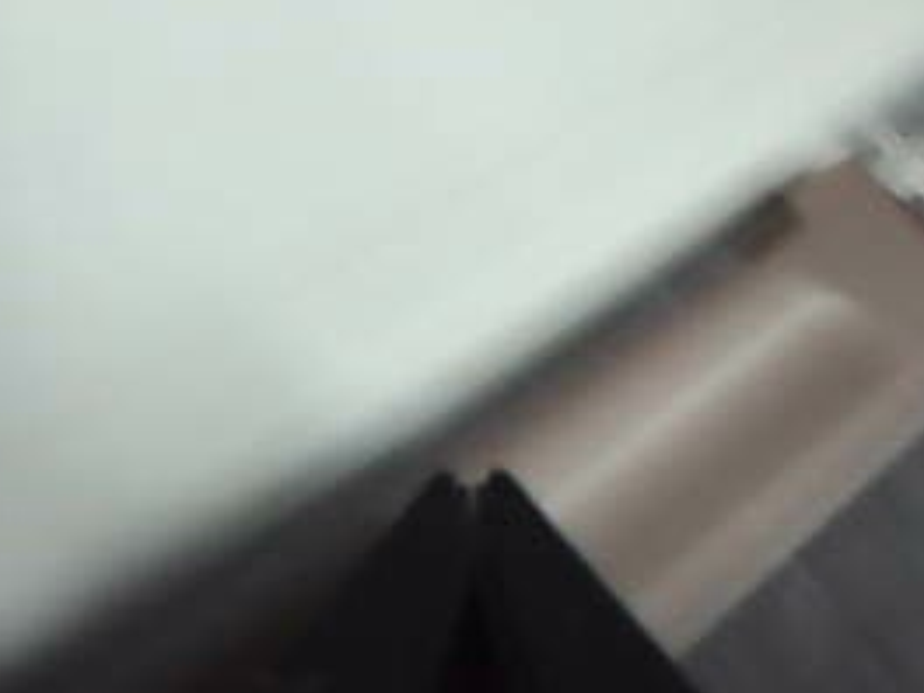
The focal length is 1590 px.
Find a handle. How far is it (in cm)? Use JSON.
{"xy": [764, 411], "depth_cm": 14.2}
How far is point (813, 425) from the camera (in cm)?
14.3
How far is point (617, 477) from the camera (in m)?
0.133
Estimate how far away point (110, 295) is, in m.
0.118
